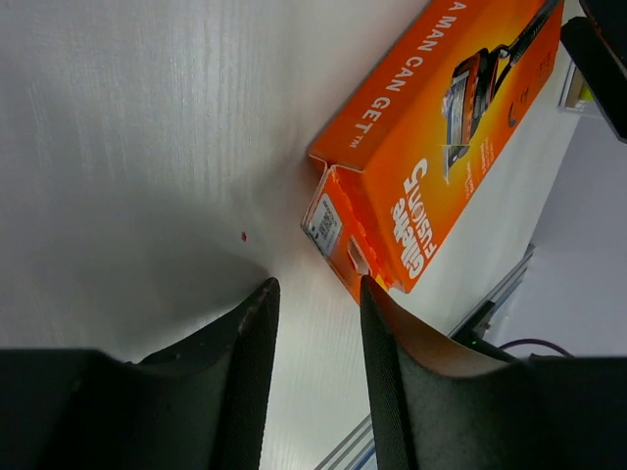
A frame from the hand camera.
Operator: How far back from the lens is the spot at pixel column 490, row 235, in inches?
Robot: The depth is 15.2 inches.
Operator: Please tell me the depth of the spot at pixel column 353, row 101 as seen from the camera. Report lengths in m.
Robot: Its depth is about 0.139 metres.
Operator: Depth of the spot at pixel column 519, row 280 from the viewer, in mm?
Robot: I'd estimate 665 millimetres.
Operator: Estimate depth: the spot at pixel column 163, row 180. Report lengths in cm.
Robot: Roughly 10.0 centimetres from the viewpoint.
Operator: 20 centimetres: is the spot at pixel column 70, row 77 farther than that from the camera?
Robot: no
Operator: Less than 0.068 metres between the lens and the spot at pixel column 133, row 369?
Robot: yes
